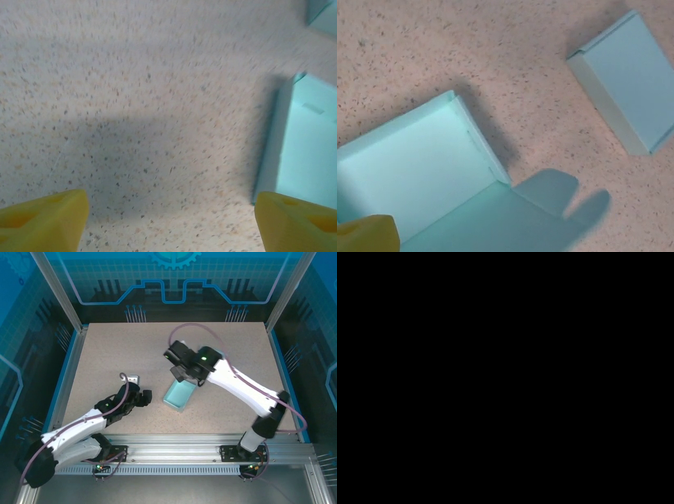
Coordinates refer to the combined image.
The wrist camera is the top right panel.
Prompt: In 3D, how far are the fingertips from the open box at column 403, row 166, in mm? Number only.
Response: 264

